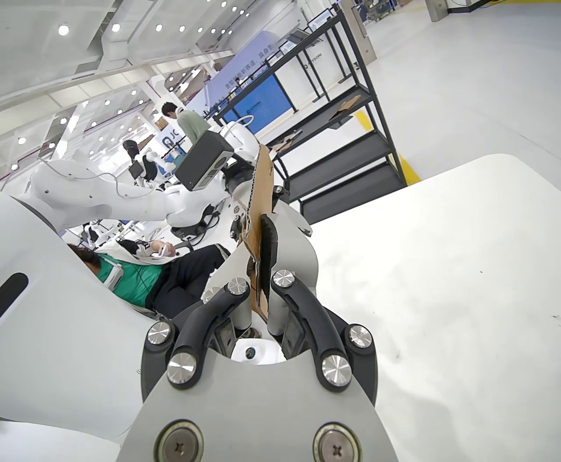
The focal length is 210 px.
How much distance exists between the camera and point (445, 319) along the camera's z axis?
31.8 centimetres

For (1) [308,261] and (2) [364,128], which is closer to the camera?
(1) [308,261]

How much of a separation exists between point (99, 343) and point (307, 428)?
40.4 centimetres

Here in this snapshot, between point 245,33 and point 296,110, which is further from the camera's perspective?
point 245,33

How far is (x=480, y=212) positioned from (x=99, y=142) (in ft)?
20.231

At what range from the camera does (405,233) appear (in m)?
0.461

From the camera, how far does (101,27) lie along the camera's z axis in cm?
333.9

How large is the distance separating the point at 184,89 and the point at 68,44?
7.847ft

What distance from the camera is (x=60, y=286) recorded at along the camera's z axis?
0.948 feet

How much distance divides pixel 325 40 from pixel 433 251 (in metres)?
3.785

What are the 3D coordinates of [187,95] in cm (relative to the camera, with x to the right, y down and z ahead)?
(-203.7, -312.1, 513.6)

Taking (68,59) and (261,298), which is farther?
(68,59)

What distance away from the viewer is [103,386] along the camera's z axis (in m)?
0.295

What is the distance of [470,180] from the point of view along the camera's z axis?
43.6cm

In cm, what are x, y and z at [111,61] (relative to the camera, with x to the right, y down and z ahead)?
(-307.0, -310.5, 386.7)

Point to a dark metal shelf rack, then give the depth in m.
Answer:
(342,109), 1.114 m

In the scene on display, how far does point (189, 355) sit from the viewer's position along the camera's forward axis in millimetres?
60

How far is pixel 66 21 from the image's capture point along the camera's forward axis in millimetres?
2686
